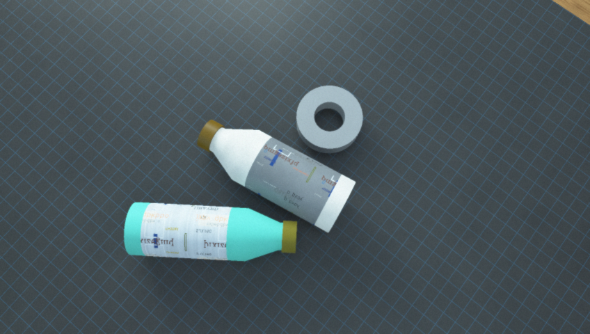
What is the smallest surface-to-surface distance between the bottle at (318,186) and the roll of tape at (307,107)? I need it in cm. 1.7
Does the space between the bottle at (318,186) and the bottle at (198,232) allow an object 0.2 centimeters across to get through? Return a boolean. true
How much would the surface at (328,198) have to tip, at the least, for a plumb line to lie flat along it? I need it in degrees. 83
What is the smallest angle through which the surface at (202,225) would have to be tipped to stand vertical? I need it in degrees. 81
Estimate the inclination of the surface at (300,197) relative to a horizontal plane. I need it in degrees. 32
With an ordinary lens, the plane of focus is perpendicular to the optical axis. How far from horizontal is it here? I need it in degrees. 13
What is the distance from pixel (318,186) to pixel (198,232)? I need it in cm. 11.5
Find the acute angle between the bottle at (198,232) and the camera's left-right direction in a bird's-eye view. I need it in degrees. 3
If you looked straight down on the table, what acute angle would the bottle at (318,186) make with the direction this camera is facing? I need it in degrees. 62
